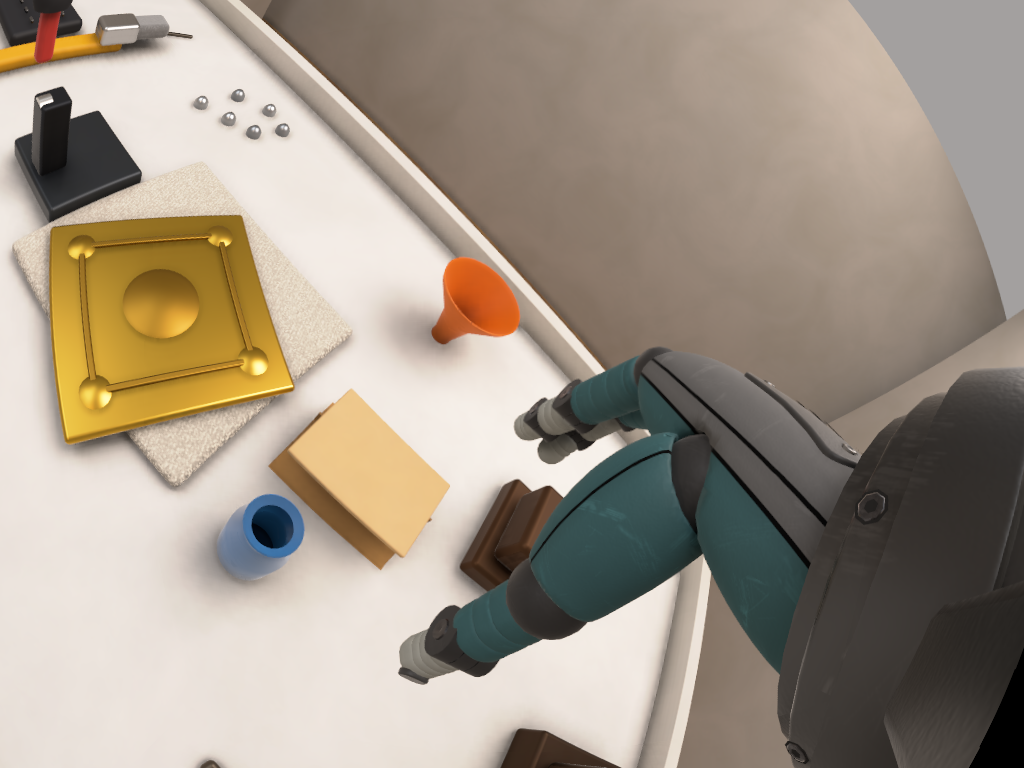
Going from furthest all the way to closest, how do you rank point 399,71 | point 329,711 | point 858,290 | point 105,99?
point 399,71
point 858,290
point 105,99
point 329,711

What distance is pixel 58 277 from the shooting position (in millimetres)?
265

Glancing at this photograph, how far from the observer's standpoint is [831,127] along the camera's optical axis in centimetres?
137.3

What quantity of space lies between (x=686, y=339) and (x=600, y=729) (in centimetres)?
195.5

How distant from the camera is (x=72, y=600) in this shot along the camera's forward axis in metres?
0.21

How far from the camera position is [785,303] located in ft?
6.10

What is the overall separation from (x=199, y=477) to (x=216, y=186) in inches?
13.23

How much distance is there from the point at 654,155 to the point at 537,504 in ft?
5.79

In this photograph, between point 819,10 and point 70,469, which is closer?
point 70,469

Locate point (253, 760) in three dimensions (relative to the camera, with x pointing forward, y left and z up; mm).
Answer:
(237, 198, -288)

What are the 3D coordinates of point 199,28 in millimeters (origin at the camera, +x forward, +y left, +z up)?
(526, 551, 627)

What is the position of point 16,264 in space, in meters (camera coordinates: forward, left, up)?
(0.249, 0.461, 0.111)

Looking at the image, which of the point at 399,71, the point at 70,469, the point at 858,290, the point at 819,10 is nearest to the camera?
the point at 70,469

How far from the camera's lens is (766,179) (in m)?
1.61

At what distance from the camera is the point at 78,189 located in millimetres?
297

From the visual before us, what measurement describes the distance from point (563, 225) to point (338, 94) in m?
1.56

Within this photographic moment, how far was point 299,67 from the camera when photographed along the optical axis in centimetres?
59.1

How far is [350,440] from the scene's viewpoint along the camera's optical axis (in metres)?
0.38

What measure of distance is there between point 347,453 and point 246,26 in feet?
2.60

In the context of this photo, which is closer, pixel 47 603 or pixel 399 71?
pixel 47 603

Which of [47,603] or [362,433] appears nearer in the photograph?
[47,603]

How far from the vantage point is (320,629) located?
33.4 centimetres

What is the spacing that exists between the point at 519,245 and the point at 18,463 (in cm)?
216.6
